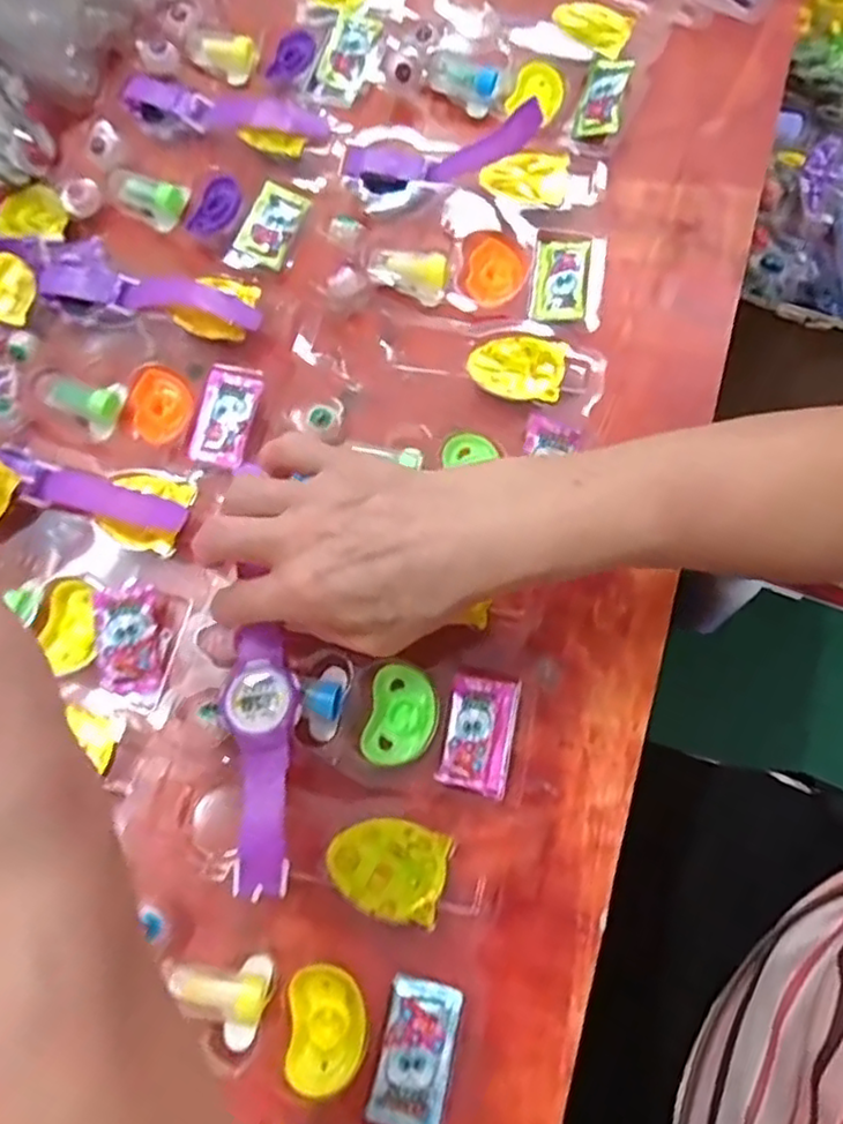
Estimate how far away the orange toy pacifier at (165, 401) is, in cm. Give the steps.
Endpoints: (158, 365), (158, 447)
Real size ≈ 4.6 cm
Size in pixels = 447 - 365 = 82 px
Focal length ≈ 750 px
Depth = focal length · real size / size in pixels = 750 · 4.6 / 82 = 42.1 cm
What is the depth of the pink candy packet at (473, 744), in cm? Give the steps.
Endpoints: (491, 678), (469, 791)
Real size ≈ 5.5 cm
Size in pixels = √((491 - 469)² + (791 - 678)²) = 115 px
Depth = focal length · real size / size in pixels = 750 · 5.5 / 115 = 35.9 cm
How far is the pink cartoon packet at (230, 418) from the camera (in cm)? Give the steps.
Endpoints: (239, 368), (211, 466)
Real size ≈ 5.7 cm
Size in pixels = √((239 - 211)² + (466 - 368)²) = 102 px
Depth = focal length · real size / size in pixels = 750 · 5.7 / 102 = 41.9 cm
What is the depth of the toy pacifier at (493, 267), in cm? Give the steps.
Endpoints: (492, 232), (492, 310)
Real size ≈ 4.5 cm
Size in pixels = 310 - 232 = 78 px
Depth = focal length · real size / size in pixels = 750 · 4.5 / 78 = 43.3 cm
